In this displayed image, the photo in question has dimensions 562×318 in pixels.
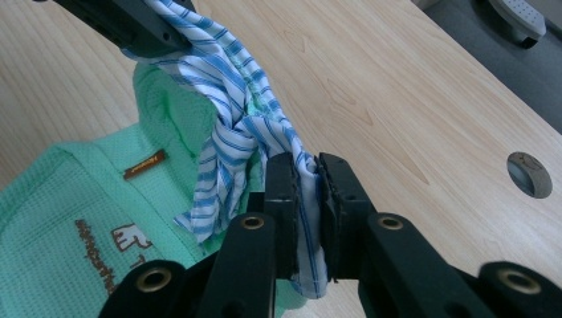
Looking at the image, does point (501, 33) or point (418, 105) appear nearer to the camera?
point (418, 105)

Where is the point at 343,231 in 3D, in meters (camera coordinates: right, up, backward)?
(0.016, -0.019, -0.074)

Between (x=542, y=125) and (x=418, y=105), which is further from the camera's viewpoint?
(x=542, y=125)

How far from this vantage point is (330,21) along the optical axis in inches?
12.41

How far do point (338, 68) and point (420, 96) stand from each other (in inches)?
3.56

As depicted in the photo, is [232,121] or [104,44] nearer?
[232,121]

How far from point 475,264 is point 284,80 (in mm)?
223

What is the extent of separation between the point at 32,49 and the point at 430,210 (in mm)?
349

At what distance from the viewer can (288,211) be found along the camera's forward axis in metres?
0.073

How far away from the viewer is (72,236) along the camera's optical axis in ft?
0.591

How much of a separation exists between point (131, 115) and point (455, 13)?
5.016 ft

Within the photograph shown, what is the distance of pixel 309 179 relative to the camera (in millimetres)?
91

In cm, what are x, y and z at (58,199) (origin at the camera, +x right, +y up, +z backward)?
(-14.4, -2.7, -18.6)

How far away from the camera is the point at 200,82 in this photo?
0.095 m

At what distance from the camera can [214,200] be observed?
5.09 inches

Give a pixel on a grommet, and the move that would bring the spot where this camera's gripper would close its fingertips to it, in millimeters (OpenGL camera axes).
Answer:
(529, 174), offset (237, -9, -170)

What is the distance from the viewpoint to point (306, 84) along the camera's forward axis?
271 millimetres

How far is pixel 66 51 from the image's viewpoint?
0.234 metres
